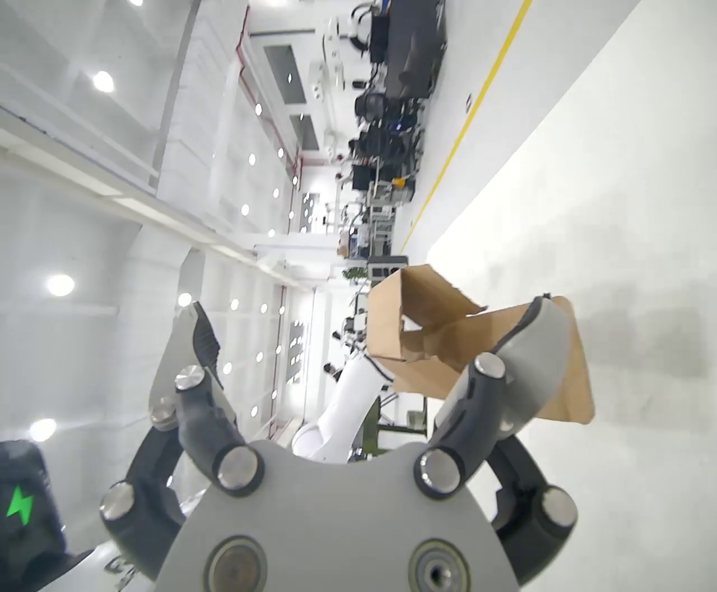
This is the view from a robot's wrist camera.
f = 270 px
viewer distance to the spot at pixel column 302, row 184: 6729 mm
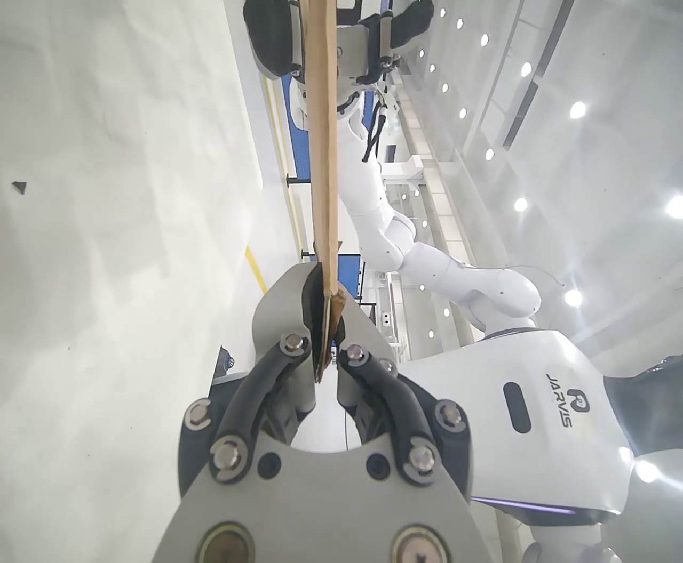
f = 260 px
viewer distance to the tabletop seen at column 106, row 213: 190 mm
